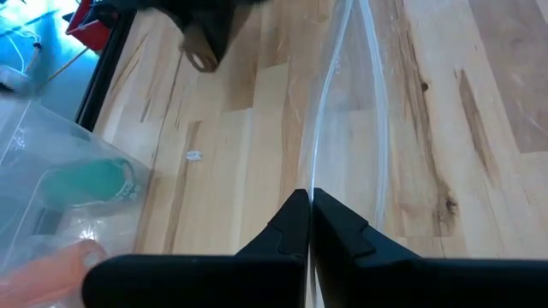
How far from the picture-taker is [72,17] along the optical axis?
212.5 centimetres

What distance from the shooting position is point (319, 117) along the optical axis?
271mm

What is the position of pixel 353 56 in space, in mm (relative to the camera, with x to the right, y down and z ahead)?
(80, -105, 286)

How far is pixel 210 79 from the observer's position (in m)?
0.358

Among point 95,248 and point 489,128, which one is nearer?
point 489,128

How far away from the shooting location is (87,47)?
7.322 feet

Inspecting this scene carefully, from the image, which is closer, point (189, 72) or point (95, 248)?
point (95, 248)

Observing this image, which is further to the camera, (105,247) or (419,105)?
(105,247)

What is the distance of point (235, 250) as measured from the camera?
0.245 metres

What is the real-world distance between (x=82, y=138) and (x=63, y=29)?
10.674ft

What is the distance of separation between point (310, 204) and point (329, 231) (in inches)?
0.74

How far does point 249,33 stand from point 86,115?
0.277m

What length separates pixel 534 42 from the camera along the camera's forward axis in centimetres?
22.3

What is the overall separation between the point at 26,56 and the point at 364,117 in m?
3.656

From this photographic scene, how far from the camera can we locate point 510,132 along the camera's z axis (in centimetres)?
20.3

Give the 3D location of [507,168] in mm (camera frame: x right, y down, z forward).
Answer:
(164, 8, 194)

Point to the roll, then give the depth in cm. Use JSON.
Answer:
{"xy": [202, 56], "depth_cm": 30.9}

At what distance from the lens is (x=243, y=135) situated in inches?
11.72
